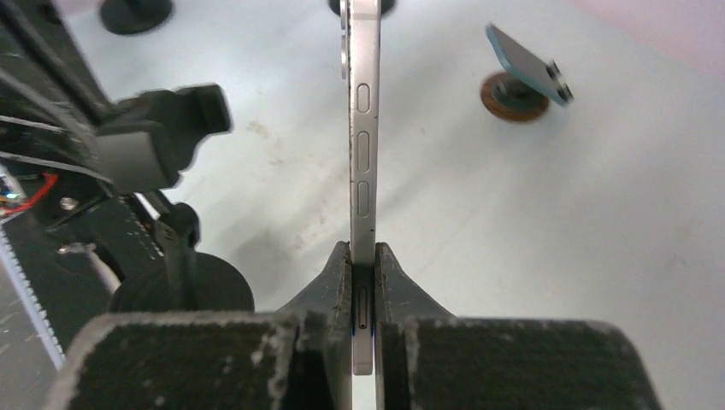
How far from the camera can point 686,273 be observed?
39.4 centimetres

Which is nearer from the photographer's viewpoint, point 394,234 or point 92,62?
point 394,234

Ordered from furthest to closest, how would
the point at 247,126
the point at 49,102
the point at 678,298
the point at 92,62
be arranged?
the point at 92,62 → the point at 247,126 → the point at 678,298 → the point at 49,102

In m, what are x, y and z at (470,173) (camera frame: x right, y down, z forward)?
(0.129, -0.039, 0.451)

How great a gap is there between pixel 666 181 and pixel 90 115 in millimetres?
572

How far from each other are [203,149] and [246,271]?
0.178m

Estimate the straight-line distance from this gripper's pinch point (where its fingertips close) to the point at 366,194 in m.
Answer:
0.052

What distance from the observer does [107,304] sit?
1.211ft

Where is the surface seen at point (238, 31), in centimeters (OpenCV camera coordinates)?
(-19.9, -27.3, 57.1)

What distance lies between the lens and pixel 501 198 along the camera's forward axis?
1.429 ft

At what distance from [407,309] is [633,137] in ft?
1.763

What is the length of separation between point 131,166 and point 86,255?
0.301 meters

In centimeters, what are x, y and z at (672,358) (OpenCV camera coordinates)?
(29.8, 14.9, 35.4)

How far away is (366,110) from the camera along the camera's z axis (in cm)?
9.1

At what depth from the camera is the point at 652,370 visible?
13.74 inches

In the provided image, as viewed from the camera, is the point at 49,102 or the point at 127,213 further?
the point at 127,213

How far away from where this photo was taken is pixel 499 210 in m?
0.428

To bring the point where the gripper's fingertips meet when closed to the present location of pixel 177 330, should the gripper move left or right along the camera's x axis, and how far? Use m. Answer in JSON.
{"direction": "left", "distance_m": 0.017}

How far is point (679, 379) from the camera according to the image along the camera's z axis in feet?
1.132

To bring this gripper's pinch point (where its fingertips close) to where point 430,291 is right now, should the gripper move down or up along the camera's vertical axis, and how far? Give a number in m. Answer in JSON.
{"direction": "down", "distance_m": 0.072}

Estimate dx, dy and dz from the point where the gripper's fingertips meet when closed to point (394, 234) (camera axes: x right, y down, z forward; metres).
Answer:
(0.033, 0.014, 0.263)

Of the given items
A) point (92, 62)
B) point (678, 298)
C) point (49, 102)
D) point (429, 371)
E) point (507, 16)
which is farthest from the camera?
point (507, 16)

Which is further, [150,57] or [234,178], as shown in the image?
[150,57]

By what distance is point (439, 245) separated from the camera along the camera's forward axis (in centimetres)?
40.7

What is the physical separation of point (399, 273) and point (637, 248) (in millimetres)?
421

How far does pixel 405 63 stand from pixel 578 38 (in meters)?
0.282

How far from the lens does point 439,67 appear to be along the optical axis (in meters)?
0.536
